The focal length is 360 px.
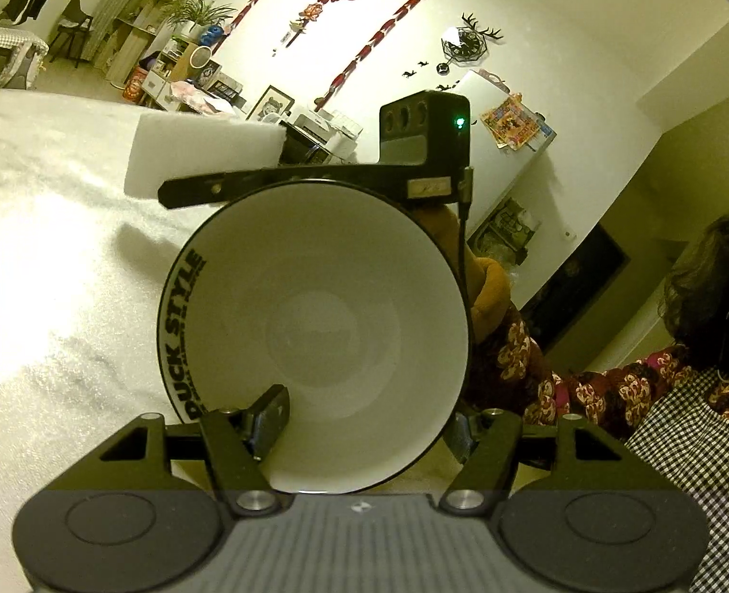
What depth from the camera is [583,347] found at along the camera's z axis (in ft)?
9.44

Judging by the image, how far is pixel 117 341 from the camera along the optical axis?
0.416 feet

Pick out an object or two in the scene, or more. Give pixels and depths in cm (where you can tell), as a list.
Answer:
- marble table [54, 277]
- bowl [321, 325]: 13.5 cm

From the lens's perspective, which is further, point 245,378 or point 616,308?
point 616,308

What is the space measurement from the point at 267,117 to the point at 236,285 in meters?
2.91

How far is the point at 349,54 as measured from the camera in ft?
7.82

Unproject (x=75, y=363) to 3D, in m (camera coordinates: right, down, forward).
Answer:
(-0.115, 0.026, 0.104)

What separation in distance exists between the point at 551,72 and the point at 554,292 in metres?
1.90

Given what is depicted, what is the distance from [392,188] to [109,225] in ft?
0.60

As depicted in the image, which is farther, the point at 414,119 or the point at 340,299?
the point at 414,119

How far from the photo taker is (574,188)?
199.7 cm

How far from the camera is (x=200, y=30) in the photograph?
8.281ft

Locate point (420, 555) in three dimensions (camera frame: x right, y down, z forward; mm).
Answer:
(8, 38, 41)

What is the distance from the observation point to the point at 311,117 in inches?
92.58

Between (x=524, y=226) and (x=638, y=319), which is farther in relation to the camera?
(x=638, y=319)

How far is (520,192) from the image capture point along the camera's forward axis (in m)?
2.13

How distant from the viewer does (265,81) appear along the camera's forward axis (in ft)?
8.68

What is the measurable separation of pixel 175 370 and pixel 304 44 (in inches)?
128.97
